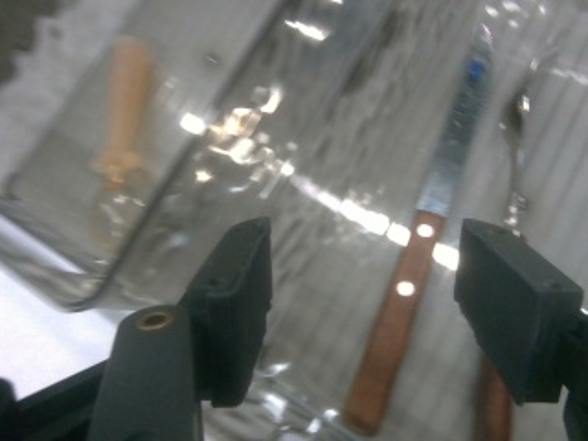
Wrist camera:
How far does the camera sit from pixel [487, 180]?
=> About 18.5 centimeters
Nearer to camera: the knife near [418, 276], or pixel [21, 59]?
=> The knife near [418, 276]
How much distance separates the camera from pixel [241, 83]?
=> About 14.4 centimeters
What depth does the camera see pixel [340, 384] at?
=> About 17.7 centimeters
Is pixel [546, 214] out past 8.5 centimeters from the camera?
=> Yes
